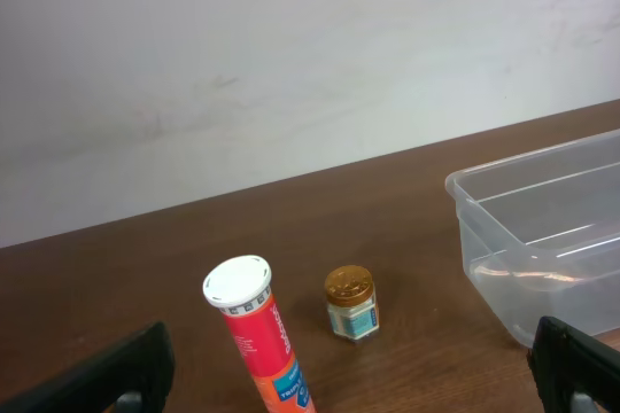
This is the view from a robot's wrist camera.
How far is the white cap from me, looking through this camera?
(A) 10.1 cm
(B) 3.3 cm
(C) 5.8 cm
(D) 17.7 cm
D
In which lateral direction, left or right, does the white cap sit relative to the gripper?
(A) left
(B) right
A
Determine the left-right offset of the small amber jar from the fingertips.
left by 0.5 cm
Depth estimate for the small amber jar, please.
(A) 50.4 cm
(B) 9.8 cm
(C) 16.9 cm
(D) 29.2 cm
D
